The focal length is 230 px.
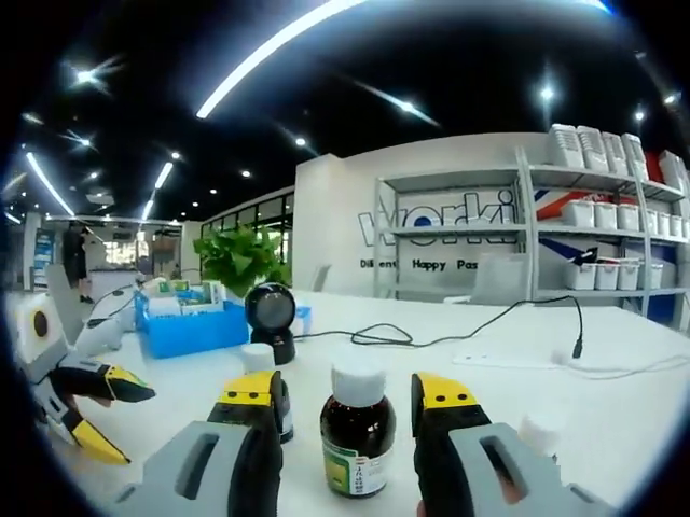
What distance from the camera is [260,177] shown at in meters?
4.251

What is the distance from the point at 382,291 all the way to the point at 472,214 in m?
1.381

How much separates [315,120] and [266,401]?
322.4 cm

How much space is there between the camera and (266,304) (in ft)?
1.154

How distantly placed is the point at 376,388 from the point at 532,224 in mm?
2013

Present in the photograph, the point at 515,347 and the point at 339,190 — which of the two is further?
the point at 339,190

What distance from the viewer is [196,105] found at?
176.8 cm

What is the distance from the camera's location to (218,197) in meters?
4.983

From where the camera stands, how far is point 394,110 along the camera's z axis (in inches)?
90.44

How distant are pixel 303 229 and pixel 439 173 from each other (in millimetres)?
2187

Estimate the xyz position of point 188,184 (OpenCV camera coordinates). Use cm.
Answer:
(-386.8, -189.4, 404.1)

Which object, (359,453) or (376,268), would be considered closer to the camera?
(359,453)

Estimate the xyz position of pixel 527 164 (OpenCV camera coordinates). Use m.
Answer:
(1.513, -0.887, 1.415)

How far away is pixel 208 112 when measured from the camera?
5.605 feet

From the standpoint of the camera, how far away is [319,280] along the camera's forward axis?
2.303 m

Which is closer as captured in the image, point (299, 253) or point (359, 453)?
point (359, 453)

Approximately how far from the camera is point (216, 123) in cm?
228.3

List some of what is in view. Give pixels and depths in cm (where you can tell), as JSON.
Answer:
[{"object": "shelves", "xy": [561, 232]}, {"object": "bottle", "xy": [355, 436], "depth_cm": 10.1}, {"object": "label", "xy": [354, 475]}, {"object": "back wall", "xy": [440, 159], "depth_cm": 246.0}, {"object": "white wall", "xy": [334, 232], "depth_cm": 321.9}]
